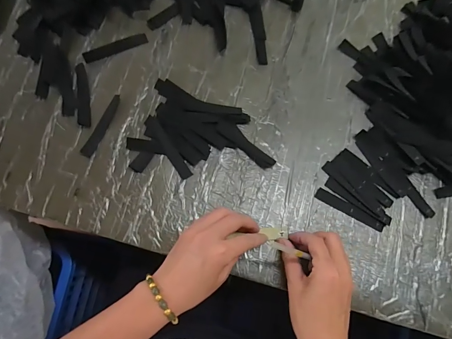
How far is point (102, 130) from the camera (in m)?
0.41
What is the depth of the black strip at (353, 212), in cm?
39.3
